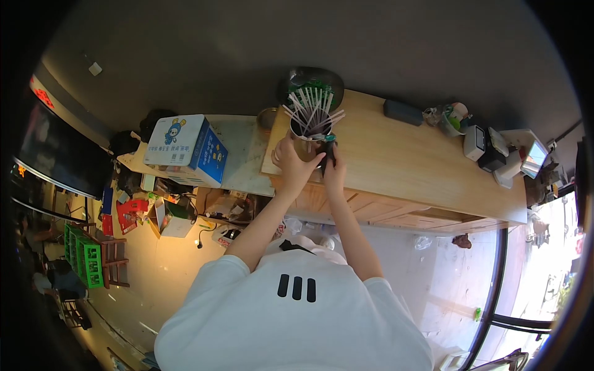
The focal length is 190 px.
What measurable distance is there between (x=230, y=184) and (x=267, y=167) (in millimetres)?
356

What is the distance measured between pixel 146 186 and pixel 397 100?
6.078 ft

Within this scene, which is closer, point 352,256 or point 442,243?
point 352,256

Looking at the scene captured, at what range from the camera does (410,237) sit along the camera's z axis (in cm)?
150.5

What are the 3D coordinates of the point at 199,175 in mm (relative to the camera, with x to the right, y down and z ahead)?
(-388, -34, 654)

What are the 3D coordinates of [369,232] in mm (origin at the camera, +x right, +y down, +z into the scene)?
(625, 429, 1605)

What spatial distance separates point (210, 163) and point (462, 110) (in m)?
1.065

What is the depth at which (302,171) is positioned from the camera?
447 millimetres

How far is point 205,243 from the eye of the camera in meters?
1.418

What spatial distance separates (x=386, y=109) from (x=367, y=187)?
12.24 inches

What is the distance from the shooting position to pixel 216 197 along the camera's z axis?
4.579 ft

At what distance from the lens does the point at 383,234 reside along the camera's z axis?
156.3 centimetres

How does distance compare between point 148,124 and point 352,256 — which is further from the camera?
point 148,124

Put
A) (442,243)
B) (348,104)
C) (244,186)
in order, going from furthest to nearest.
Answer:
(442,243)
(244,186)
(348,104)

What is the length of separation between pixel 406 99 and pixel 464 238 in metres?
2.009

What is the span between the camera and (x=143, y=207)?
60.39 inches

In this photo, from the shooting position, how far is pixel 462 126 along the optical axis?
566mm

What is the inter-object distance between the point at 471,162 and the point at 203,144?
113.2cm

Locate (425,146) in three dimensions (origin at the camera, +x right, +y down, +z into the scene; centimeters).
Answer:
(45.9, -14.1, 58.0)

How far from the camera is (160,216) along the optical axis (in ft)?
3.918

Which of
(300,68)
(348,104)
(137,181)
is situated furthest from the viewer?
(137,181)

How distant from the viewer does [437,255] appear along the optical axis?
1479mm

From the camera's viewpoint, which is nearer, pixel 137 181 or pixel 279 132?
pixel 279 132
